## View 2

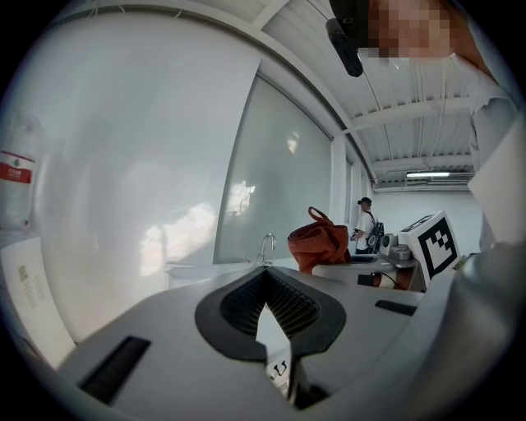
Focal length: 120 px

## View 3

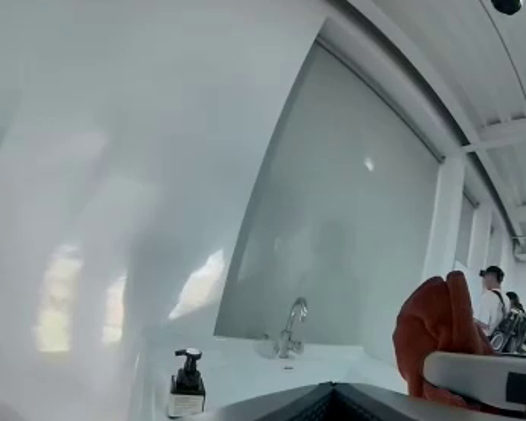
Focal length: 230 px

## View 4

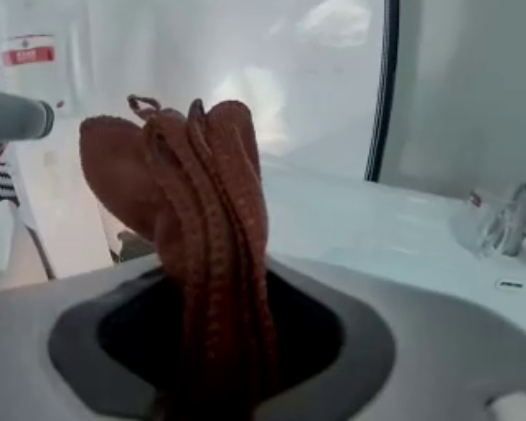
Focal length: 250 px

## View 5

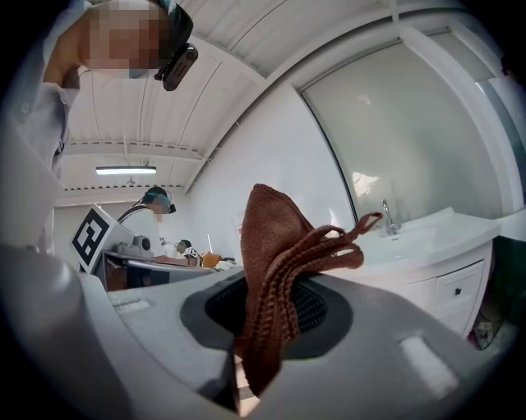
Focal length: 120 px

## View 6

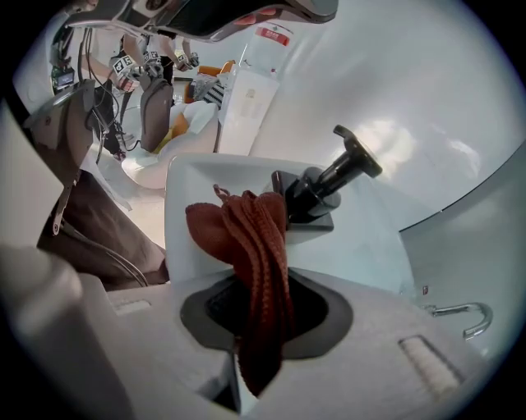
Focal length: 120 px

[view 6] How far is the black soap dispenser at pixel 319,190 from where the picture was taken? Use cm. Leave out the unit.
11.2
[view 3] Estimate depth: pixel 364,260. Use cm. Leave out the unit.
136.9
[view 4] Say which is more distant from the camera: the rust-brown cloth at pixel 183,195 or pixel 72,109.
pixel 72,109
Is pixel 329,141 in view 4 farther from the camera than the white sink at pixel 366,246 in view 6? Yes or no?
Yes.
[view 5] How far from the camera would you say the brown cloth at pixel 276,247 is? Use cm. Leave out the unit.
8.6
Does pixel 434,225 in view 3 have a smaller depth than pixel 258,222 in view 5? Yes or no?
No.
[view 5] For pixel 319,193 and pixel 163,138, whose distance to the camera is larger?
pixel 163,138
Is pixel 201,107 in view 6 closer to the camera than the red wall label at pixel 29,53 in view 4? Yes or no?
No.
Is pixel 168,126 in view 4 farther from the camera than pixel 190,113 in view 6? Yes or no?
No.
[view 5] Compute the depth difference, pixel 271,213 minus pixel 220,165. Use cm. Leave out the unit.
-222.8
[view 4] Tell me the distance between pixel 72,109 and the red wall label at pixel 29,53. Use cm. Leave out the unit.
30.3
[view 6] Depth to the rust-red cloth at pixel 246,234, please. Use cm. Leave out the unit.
8.6
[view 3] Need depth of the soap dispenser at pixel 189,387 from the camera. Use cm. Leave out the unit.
38.6
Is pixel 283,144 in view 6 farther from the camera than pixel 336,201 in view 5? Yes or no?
No.
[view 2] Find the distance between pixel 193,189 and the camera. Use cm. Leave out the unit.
57.7
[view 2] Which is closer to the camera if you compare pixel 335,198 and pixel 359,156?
pixel 335,198
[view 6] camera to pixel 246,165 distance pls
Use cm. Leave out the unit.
17.7
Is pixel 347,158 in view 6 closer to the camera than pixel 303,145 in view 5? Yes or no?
Yes.
